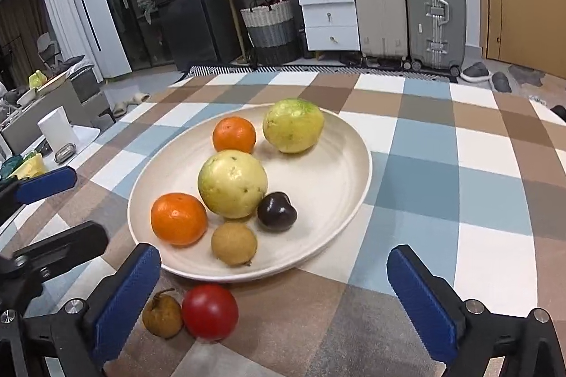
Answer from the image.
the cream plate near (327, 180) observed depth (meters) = 0.227
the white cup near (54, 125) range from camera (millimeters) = 602
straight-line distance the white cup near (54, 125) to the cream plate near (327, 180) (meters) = 0.783
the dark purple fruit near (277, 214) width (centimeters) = 2.5
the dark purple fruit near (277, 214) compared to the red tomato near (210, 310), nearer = red tomato
